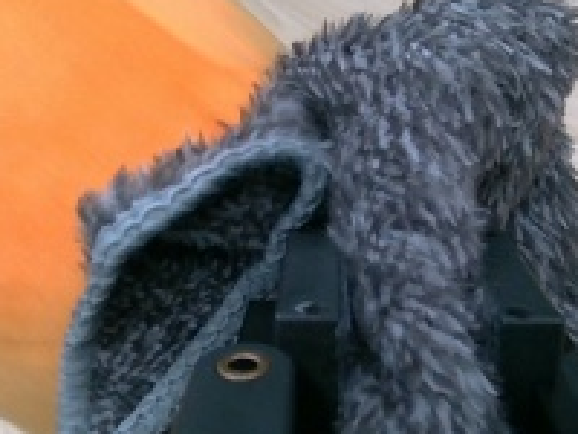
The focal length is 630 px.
Prompt: What's the z-distance of the spot at (489, 415) from the camera? Answer in millimetres.
Response: 69 millimeters

Prompt: From where this photo was taken, how far away is the spot at (432, 143)? Answer in millimetres.
Response: 85 millimeters

Prompt: Estimate the camera's range to the spot at (489, 128). Answer in millimetres.
Response: 90 millimeters

Prompt: For this image, determine the depth of the spot at (460, 279). Answer in millimetres.
Response: 77 millimeters

Prompt: Range to the spot at (365, 70)? Answer in millimetres.
Response: 93 millimeters

Prompt: From the camera, how far is the spot at (371, 111)? Answer in millimetres.
Response: 90 millimeters

Prompt: Where along the depth axis is the spot at (530, 7), counting from the camera? Answer in millimetres.
Response: 98 millimeters

Prompt: what is distance between the spot at (489, 415) and the spot at (489, 128)
Answer in millimetres.
Response: 41 millimeters

